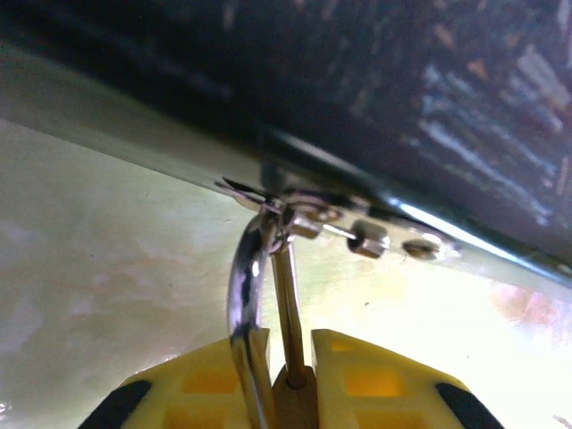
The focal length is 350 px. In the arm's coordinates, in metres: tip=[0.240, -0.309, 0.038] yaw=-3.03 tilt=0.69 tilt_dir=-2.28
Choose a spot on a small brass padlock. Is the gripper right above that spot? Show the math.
Small brass padlock: at (293, 404)
Spot straight below the gripper: (290, 324)
Offset right in the picture ~ -0.010 m
Offset up in the picture ~ -0.010 m
Picture right, in the arm's axes = (cos(yaw), sin(yaw)) = (cos(-3.03), sin(-3.03)) = (-0.994, -0.111)
Picture up, in the arm's axes = (-sin(yaw), cos(yaw)) = (0.111, -0.994)
Move = offset right * picture right + offset up * picture up = -0.010 * (-0.994, -0.111) + (-0.010) * (0.111, -0.994) = (0.009, 0.011) m
New position = tip + move = (0.240, -0.309) + (0.009, 0.011) = (0.249, -0.298) m
Length of the move = sqrt(0.009**2 + 0.011**2) = 0.014 m
Lined up (within 0.02 m)? 0.014 < 0.02, so yes
